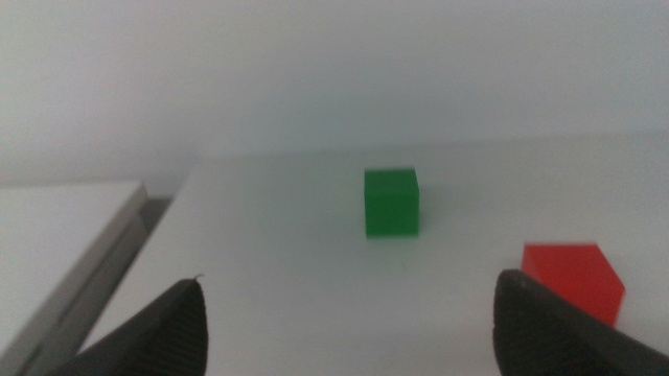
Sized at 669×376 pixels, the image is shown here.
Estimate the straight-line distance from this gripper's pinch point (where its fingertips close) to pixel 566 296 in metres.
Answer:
0.250

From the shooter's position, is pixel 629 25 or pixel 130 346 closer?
pixel 130 346

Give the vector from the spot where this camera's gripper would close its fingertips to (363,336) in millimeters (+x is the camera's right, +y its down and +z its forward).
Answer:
(18, 79, 233)

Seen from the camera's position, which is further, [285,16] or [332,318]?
[285,16]

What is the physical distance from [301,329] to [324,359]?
0.035 m

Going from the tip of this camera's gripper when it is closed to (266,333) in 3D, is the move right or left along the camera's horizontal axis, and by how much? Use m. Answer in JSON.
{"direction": "left", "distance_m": 0.056}

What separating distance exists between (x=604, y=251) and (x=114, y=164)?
60.0 cm

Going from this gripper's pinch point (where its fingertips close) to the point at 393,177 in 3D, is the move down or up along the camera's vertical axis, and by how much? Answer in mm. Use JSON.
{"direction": "up", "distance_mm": 42}

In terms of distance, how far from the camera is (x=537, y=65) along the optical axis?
1.983ft

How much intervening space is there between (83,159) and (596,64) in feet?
2.264

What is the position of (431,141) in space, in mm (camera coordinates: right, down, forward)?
(133, -64, 649)

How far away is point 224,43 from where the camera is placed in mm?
583

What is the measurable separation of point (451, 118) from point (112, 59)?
0.439m

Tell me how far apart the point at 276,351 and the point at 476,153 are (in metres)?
0.399

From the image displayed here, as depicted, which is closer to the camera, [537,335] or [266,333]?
[537,335]

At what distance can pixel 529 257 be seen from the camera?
0.347 meters

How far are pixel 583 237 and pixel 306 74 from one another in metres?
0.365

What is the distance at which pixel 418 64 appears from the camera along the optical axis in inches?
23.60

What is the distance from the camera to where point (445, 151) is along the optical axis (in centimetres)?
63.6

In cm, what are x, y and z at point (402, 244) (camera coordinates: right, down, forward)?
(6.6, 5.5, 45.6)

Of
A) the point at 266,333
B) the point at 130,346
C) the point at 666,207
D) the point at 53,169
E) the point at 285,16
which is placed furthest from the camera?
the point at 53,169

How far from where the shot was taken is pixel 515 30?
58.4cm

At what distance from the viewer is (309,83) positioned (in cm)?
60.7

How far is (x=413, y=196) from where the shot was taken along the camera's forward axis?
438mm

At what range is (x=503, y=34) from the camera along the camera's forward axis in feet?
1.921

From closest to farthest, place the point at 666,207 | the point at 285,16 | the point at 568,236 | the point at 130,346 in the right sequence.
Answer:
the point at 130,346 < the point at 568,236 < the point at 666,207 < the point at 285,16

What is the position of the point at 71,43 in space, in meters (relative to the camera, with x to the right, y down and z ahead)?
(-0.321, -0.177, 0.581)
